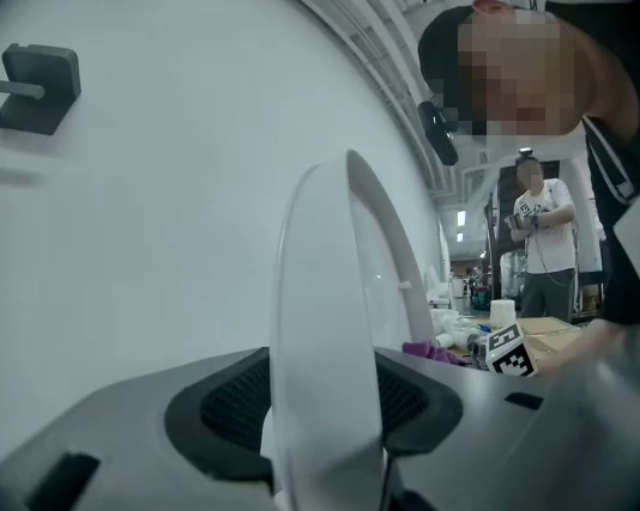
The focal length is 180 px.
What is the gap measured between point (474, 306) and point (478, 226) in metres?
2.523

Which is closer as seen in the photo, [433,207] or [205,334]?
[205,334]

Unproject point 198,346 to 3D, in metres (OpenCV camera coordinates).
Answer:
(-0.199, 0.148, 0.242)

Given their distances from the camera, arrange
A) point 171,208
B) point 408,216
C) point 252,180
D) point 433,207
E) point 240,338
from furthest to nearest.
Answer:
point 433,207
point 408,216
point 252,180
point 240,338
point 171,208

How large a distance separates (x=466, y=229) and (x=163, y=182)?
242.28 inches

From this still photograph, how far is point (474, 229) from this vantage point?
437.8 centimetres

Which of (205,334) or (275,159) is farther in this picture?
(275,159)

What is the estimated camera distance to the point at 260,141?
0.378m

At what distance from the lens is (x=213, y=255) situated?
284mm

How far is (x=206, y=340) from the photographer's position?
25.5 centimetres

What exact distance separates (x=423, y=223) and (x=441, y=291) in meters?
1.138

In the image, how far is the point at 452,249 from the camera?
5179mm

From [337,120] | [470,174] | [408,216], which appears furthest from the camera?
[470,174]

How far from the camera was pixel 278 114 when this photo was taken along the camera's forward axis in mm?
425

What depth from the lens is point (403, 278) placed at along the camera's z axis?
1.128 ft

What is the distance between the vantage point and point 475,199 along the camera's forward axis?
9.939 ft

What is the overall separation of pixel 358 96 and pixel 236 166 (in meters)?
1.112

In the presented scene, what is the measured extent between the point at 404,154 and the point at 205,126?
189.5 cm

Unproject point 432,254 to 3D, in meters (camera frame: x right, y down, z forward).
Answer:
(1.622, -0.026, 2.393)

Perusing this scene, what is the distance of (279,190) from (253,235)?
5.34 inches

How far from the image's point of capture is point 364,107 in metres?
0.978

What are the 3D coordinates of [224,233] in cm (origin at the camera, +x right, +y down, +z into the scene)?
(-17.1, -4.0, 30.3)

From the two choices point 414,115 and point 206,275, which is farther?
point 414,115
